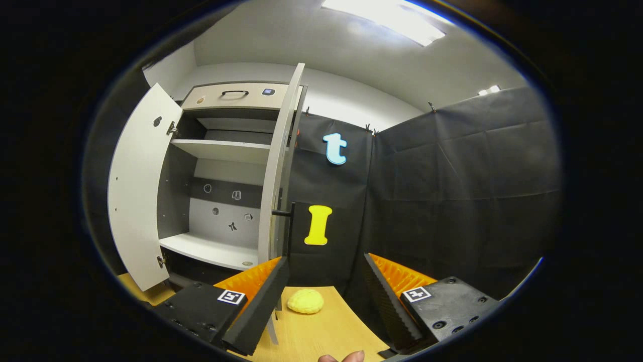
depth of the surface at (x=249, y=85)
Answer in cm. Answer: 48.7 cm.
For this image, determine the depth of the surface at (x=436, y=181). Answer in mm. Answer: 764 mm.
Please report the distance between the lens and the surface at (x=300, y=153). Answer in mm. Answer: 1200 mm.
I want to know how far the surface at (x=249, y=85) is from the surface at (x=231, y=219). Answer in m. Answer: 0.690 m.
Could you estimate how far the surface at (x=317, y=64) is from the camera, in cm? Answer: 192.3 cm.
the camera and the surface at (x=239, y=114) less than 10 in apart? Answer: No.
